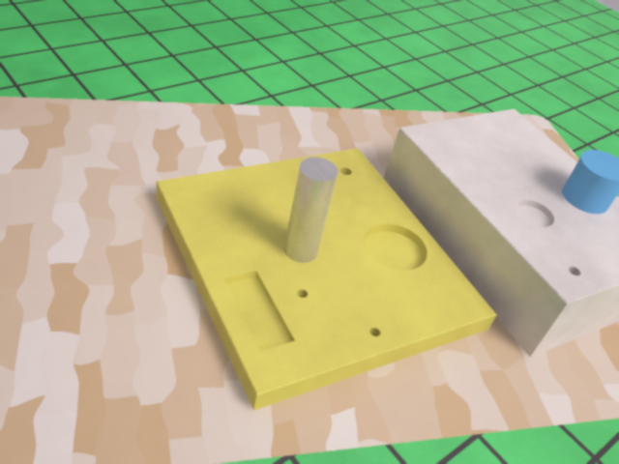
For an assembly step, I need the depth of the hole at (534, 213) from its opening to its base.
0.4 centimetres
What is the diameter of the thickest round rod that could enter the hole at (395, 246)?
3.6 centimetres
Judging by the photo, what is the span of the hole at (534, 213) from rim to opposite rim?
2.2 centimetres
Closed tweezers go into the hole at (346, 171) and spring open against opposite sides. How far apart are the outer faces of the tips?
0.7 centimetres
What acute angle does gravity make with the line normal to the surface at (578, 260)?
0 degrees
